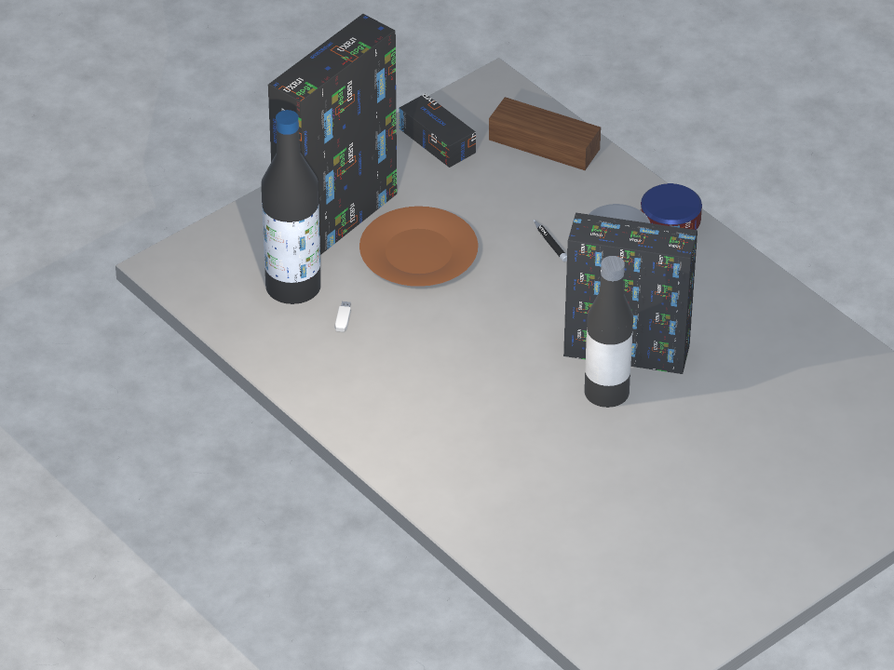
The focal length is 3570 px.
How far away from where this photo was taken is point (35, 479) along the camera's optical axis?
5465mm

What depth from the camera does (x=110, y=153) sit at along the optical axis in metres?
6.015

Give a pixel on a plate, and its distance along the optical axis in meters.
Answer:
(418, 246), 4.946 meters

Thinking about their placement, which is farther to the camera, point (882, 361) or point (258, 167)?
point (258, 167)

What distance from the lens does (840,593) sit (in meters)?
4.508

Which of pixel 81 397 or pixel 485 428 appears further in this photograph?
pixel 81 397

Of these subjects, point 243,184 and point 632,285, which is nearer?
point 632,285

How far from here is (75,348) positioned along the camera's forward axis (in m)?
5.674

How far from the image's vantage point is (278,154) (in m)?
4.717

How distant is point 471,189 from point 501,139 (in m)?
0.107

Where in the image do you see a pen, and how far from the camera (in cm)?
[551,241], 494.5 cm

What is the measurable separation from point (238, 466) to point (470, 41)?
1094 millimetres

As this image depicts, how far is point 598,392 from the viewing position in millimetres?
4709

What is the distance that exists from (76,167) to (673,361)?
1570 millimetres

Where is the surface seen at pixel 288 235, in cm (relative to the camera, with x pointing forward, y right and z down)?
(478.0, -21.2, -13.3)

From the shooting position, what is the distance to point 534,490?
461.4 centimetres

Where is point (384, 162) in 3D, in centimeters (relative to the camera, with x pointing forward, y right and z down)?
(496.0, -8.7, -24.0)

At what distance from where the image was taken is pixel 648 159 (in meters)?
6.007

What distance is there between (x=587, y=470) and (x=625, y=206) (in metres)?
0.408
